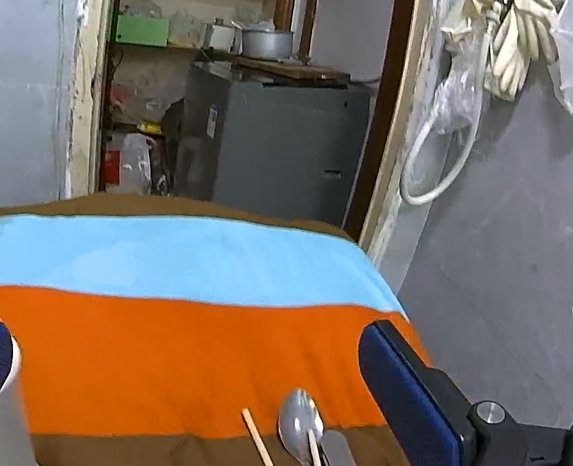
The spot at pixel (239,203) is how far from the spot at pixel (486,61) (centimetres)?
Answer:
84
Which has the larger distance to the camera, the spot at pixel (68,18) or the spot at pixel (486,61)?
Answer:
spot at pixel (486,61)
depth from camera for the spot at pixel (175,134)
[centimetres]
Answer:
169
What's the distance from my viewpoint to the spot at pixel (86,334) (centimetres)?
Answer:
31
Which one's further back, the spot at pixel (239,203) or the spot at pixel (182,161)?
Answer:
spot at pixel (182,161)
